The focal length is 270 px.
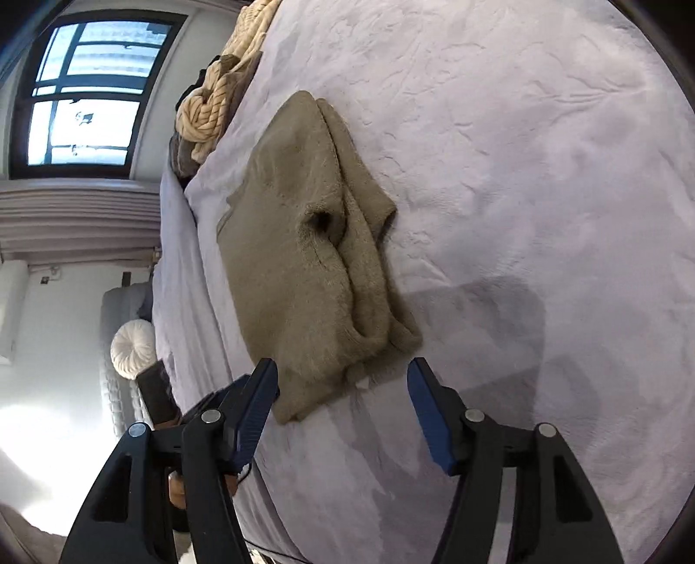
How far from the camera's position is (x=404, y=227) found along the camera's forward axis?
0.523 feet

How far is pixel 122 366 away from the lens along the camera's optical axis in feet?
3.950

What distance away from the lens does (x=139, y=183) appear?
4.808 ft

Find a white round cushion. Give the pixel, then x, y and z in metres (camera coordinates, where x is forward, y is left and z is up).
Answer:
[130, 347], at (1.280, 1.346, -0.332)

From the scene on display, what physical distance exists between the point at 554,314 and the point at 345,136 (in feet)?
0.634

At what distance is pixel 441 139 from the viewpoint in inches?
5.15

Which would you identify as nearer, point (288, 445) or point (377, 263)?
point (377, 263)

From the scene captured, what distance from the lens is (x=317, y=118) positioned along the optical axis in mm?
186

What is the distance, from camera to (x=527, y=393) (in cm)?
9.7

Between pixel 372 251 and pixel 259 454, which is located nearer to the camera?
pixel 372 251

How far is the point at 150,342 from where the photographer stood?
52.32 inches

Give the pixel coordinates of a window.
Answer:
[87,90]

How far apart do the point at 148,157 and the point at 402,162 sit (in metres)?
2.168

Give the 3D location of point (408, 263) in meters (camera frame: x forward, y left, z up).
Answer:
(0.156, -0.040, 0.019)

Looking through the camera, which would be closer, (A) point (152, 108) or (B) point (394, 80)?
(B) point (394, 80)

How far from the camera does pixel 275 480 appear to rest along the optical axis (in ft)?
0.917

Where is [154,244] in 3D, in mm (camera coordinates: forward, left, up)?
(1954, 1690, 459)

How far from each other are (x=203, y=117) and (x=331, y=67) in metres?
0.437

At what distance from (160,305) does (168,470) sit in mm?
1416

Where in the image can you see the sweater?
(303, 260)
